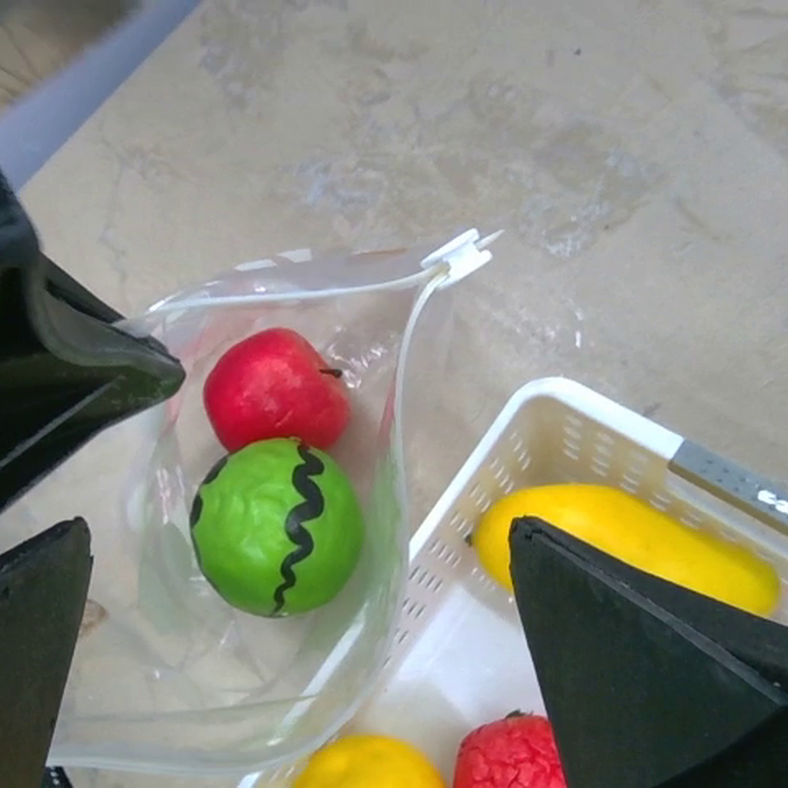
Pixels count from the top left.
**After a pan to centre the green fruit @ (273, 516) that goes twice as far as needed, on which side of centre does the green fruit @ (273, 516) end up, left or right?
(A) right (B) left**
A

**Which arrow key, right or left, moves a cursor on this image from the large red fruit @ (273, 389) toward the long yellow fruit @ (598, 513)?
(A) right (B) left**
A

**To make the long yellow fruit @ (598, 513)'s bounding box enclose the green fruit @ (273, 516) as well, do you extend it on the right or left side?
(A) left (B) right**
A

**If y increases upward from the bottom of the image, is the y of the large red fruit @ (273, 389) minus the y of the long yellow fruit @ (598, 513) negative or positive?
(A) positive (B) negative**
A

